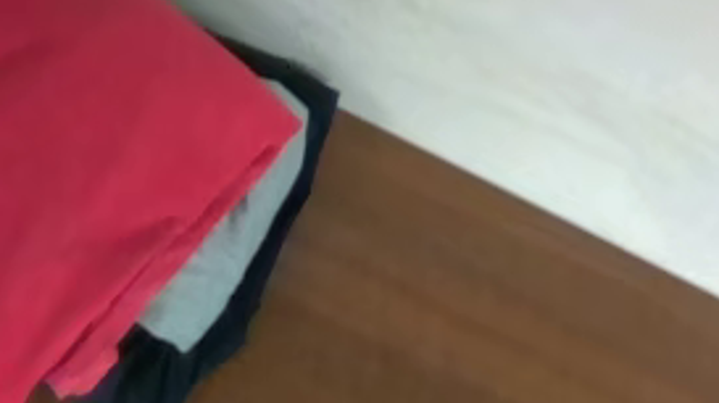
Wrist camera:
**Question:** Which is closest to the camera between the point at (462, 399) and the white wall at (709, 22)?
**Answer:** white wall at (709, 22)

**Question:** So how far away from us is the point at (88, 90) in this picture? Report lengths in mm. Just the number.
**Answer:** 446

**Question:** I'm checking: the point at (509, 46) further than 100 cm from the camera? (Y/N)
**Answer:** N

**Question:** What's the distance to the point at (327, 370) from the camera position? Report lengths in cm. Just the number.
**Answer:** 55.3

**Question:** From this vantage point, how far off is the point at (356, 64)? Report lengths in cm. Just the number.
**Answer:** 58.4

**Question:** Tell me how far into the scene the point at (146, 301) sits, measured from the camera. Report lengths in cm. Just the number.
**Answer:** 44.7

